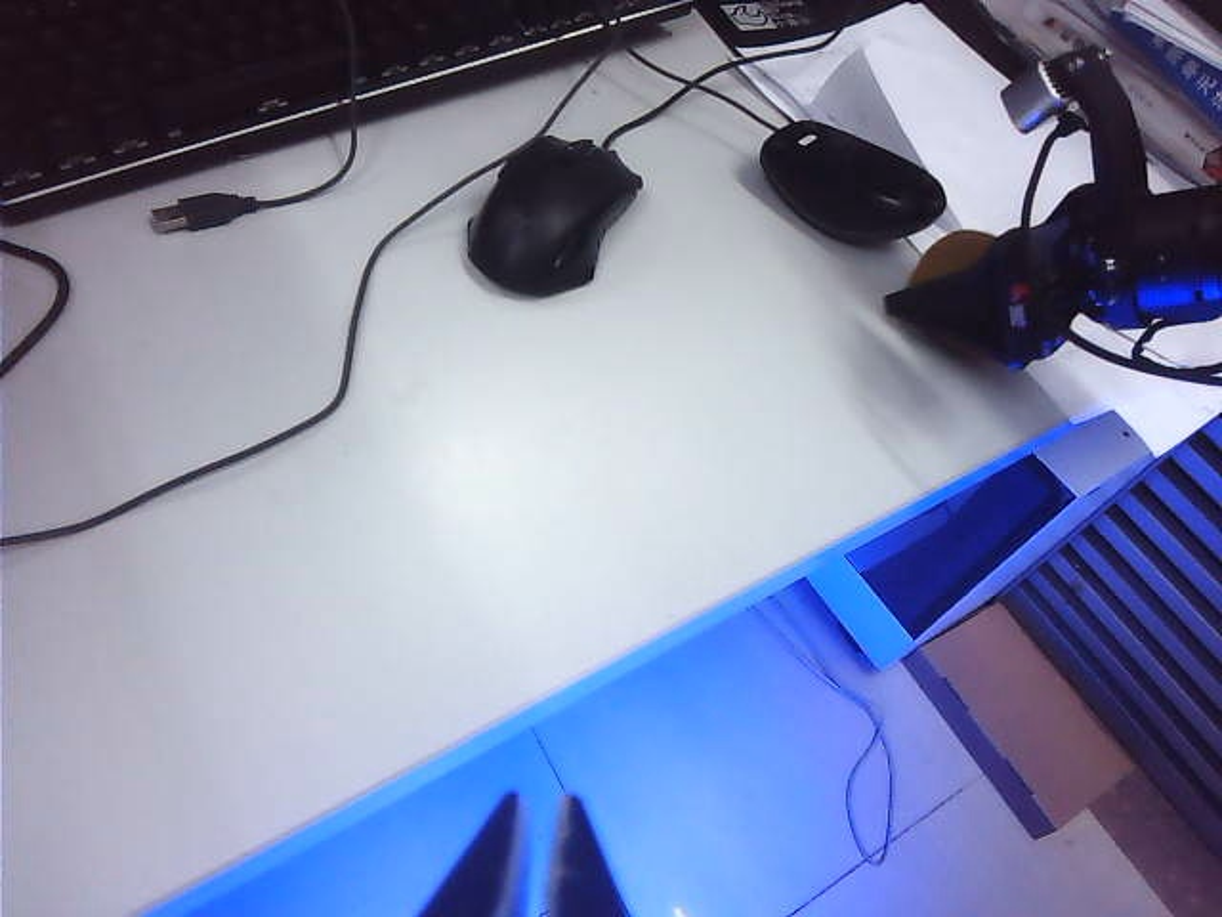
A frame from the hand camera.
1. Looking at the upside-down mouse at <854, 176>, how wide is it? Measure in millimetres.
~59 millimetres
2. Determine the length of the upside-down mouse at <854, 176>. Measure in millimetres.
~103 millimetres
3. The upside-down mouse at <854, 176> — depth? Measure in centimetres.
~48.1 centimetres
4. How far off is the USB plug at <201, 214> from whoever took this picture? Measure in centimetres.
~39.9 centimetres
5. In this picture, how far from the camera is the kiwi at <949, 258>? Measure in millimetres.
~443 millimetres
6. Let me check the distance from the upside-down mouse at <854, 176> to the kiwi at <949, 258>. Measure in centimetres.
~7.7 centimetres
